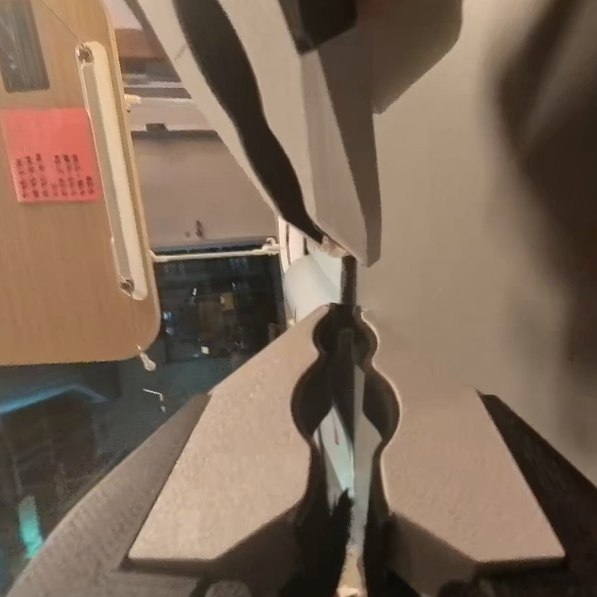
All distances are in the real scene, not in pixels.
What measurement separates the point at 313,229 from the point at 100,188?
362 millimetres

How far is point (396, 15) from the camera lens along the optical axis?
0.357ft

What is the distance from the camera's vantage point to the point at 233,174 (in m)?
4.24

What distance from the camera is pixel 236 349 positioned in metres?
4.77

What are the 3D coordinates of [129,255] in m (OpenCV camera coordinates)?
(-0.151, -0.035, 0.439)

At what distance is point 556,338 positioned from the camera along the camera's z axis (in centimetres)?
10.8

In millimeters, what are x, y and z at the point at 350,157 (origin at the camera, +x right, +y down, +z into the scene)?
(13, -32, 108)

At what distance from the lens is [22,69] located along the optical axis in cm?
44.6

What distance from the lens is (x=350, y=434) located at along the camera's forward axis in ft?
1.05

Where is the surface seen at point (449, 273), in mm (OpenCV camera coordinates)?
(57, -9, 163)

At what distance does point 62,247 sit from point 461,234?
1.374ft

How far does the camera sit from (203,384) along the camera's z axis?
489.8 cm

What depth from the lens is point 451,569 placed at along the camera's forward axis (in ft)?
0.19

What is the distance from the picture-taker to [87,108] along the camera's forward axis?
44.3 centimetres
